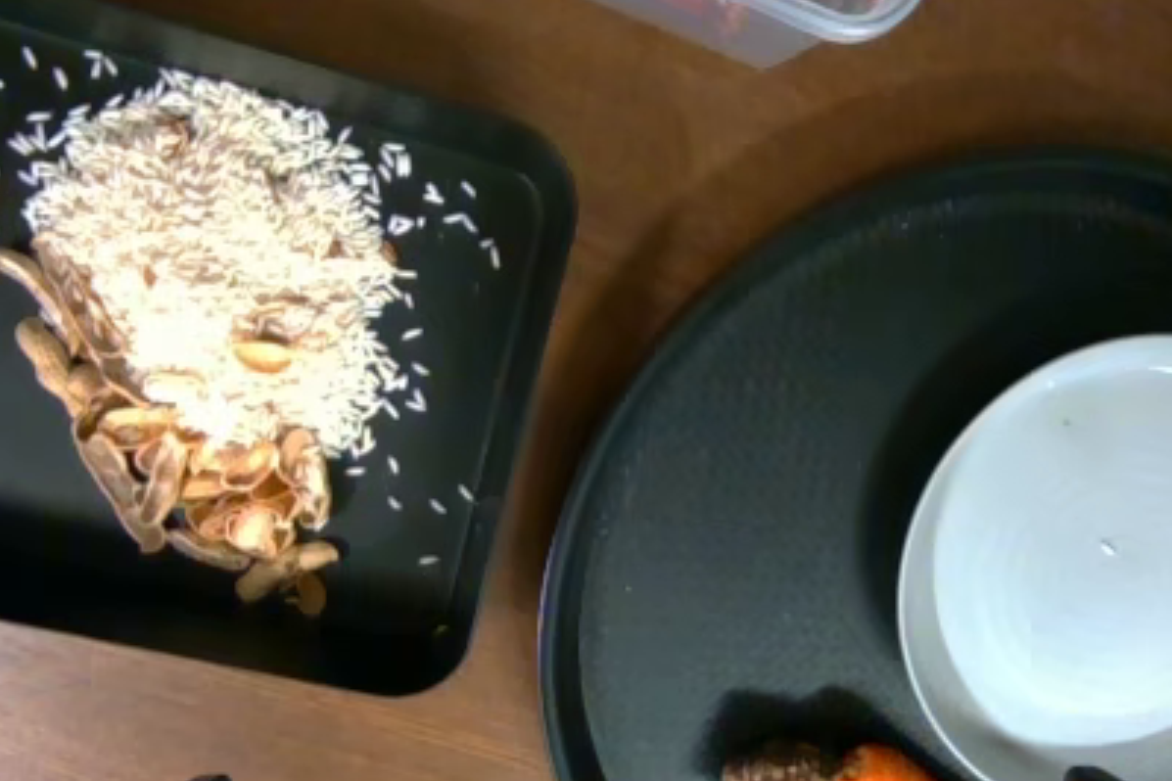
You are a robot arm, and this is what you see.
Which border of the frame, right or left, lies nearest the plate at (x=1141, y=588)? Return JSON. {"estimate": "right"}
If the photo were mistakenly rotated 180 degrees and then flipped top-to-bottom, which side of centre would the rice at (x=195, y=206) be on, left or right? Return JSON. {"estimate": "right"}
